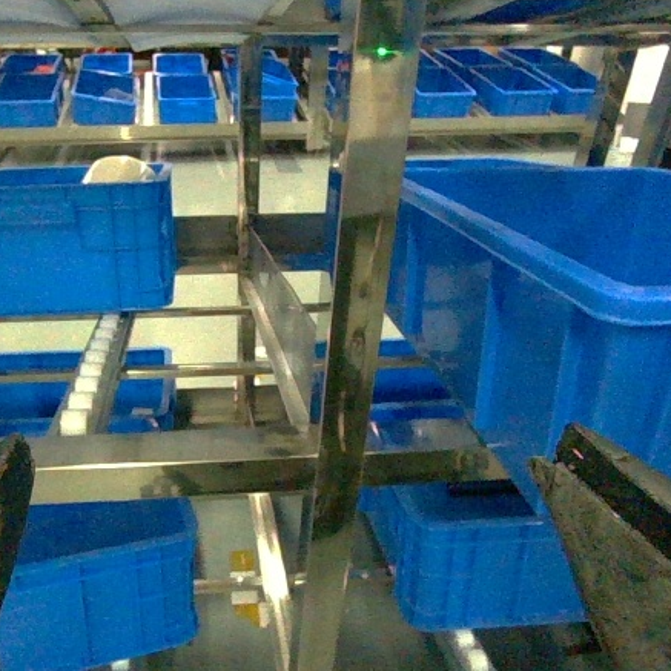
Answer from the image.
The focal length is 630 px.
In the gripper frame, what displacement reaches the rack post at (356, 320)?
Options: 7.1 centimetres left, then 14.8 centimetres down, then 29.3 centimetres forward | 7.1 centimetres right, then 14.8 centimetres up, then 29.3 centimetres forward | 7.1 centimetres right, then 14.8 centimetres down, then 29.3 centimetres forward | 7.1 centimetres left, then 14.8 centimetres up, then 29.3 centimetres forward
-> 7.1 centimetres right, then 14.8 centimetres down, then 29.3 centimetres forward
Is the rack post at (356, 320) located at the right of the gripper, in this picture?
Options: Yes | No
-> Yes
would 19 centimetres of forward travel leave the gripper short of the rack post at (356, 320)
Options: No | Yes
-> Yes
